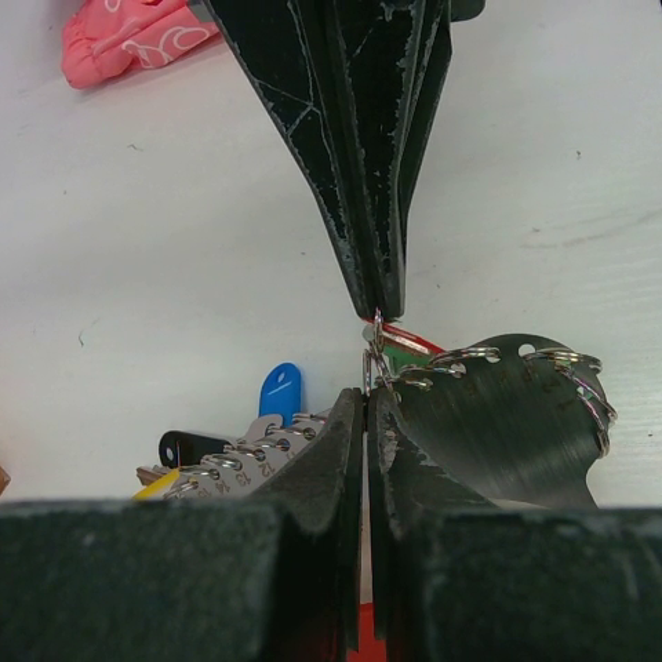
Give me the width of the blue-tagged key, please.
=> 1.7 cm
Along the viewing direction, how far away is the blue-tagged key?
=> 22.2 cm
